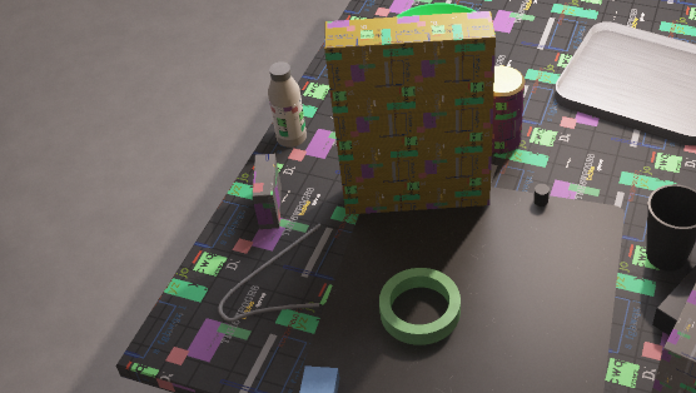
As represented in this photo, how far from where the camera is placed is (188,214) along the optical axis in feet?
7.372

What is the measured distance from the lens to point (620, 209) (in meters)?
1.304

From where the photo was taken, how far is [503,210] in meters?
1.321

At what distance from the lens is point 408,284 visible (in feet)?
4.056

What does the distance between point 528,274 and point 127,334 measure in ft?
3.510

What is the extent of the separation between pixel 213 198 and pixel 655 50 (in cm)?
114.1

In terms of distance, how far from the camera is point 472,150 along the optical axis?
125.0 centimetres

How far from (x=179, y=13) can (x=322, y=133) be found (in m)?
1.477

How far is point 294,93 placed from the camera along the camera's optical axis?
54.35 inches

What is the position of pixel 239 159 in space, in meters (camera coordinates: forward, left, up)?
(2.358, 0.267, 0.092)

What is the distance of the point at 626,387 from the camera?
3.668ft

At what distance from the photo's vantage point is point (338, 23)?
1154mm

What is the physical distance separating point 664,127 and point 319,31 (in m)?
1.460

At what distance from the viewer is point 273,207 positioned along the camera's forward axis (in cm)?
130.4

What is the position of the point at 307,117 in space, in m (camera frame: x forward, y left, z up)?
(1.489, 0.064, 0.125)

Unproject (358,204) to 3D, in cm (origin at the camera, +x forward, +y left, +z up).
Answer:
(132.6, -1.5, -1.1)
